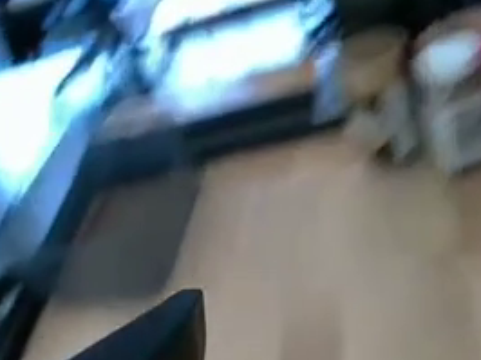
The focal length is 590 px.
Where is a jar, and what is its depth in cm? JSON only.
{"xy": [458, 60], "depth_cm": 44.7}
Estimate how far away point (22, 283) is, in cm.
54.0
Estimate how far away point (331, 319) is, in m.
0.436
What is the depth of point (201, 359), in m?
0.102
